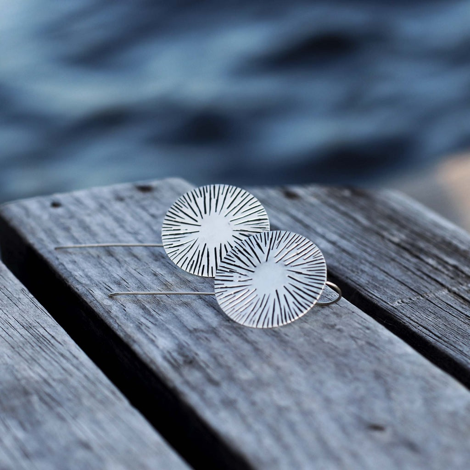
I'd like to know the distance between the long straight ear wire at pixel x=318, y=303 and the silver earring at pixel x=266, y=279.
1.7 cm
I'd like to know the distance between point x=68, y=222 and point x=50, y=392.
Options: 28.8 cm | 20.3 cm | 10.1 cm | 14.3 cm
10.1 cm
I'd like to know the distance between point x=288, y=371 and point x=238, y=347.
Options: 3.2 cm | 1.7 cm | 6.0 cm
1.7 cm
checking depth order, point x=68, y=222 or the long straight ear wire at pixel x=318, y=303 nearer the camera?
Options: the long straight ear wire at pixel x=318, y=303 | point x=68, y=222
the long straight ear wire at pixel x=318, y=303
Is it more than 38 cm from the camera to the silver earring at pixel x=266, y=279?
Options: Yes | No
No
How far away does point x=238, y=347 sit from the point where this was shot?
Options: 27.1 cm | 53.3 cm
27.1 cm
